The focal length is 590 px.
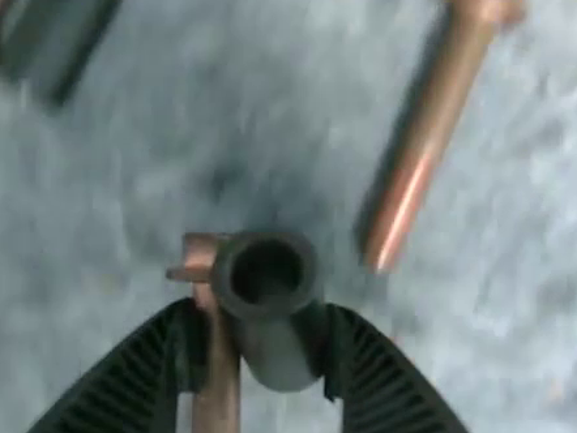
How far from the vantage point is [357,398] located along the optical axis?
9.8 cm

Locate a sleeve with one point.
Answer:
(276,359)

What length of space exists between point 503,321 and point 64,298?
0.104 metres

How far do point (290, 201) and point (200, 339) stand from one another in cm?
4.4

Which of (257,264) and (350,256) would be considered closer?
(257,264)

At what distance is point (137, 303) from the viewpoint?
0.141 m

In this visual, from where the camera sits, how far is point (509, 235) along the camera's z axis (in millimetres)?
140

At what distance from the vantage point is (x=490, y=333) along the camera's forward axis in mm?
139

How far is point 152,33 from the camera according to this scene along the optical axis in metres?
0.145

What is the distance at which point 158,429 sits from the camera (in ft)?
0.297

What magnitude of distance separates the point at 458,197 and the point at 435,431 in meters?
0.066

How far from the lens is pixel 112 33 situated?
0.475 feet

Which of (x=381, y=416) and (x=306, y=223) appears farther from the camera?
(x=306, y=223)

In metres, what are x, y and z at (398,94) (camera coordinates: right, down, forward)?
(0.027, -0.030, 0.143)

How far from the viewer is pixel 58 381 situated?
140 millimetres

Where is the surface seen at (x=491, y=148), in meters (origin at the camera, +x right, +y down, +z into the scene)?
(0.049, -0.016, 0.141)

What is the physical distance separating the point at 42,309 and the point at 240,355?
0.177ft

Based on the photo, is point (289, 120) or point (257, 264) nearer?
point (257, 264)
